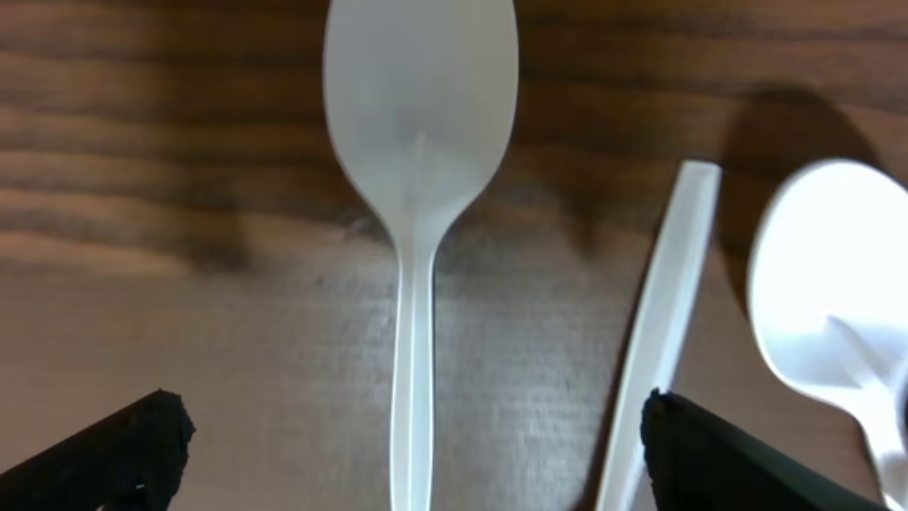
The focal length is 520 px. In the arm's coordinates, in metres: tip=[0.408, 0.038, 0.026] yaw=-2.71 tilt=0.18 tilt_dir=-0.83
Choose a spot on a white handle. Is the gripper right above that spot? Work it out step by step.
White handle: at (414, 338)
Spot straight below the gripper: (413, 336)
Offset right in the image ≈ 0.001 m
Offset up in the image ≈ 0.000 m
Image right, in the arm's axes = (cos(yaw), sin(yaw)) = (cos(-2.71), sin(-2.71)) = (-0.908, -0.418)
Image up, in the arm's axes = (-sin(yaw), cos(yaw)) = (0.418, -0.908)
Move = offset right * image right + offset up * image up = 0.001 * (-0.908, -0.418) + 0.000 * (0.418, -0.908) = (-0.001, 0.000) m
Target = tip + move = (0.408, 0.038) + (-0.001, 0.000) = (0.407, 0.038) m
Distance to move = sqrt((-0.001)^2 + 0.000^2) = 0.001 m
Lined up (within 0.02 m)? 0.001 < 0.02, so yes
